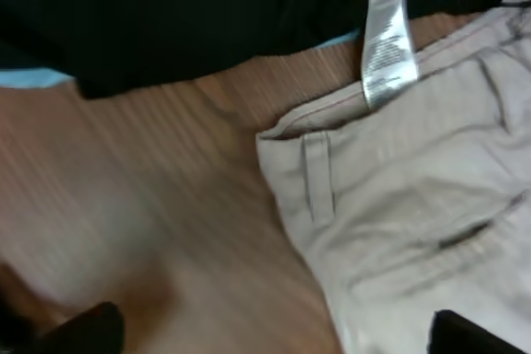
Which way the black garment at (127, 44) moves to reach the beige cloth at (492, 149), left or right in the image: right.
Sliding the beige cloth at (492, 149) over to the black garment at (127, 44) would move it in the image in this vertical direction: up.
